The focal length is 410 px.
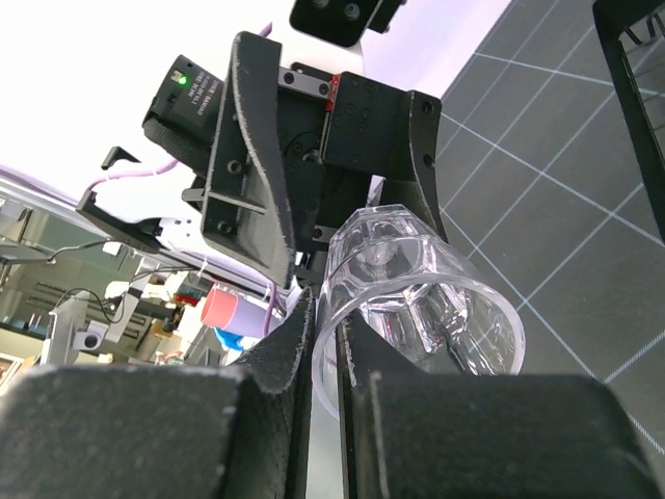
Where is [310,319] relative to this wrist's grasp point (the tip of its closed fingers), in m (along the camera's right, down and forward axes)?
(-0.004, 0.002, -0.034)

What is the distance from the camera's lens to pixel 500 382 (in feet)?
0.110

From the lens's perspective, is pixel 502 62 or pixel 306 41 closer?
pixel 306 41

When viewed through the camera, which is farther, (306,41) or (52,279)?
(52,279)

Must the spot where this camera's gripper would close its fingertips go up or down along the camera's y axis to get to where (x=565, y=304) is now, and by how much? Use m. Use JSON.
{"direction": "down", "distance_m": 0.031}

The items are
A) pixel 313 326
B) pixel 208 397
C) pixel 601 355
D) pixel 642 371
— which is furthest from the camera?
pixel 601 355

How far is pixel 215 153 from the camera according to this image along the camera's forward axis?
0.618 ft

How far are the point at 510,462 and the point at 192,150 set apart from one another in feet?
0.915

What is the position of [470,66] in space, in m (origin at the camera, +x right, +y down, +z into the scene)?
(0.229, -0.307, 0.679)

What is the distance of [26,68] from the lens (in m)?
0.627

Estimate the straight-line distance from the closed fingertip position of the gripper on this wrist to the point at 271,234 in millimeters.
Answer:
32

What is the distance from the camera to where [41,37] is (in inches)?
24.07

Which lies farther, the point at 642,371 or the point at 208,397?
the point at 642,371

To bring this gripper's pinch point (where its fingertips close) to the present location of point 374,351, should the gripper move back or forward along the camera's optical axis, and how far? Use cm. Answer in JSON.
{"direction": "back", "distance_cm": 6.0}

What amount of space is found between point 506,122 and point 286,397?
562 mm

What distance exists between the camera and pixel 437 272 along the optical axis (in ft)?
0.366

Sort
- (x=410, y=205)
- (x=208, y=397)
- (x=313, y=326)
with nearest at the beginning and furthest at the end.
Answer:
(x=208, y=397) → (x=313, y=326) → (x=410, y=205)

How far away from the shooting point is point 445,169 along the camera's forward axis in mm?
611

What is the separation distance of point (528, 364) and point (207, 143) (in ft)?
1.072

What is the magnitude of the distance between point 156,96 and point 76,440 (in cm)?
25.9

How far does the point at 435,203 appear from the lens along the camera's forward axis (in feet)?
0.666

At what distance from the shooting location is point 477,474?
29mm

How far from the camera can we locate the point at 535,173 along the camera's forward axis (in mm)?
454

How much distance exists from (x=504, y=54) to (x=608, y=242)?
15.18 inches

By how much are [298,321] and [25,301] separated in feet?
14.356

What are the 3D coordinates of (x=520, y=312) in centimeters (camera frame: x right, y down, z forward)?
(18.2, 6.2, 39.5)

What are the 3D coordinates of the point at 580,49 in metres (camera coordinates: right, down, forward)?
(0.291, -0.236, 0.476)
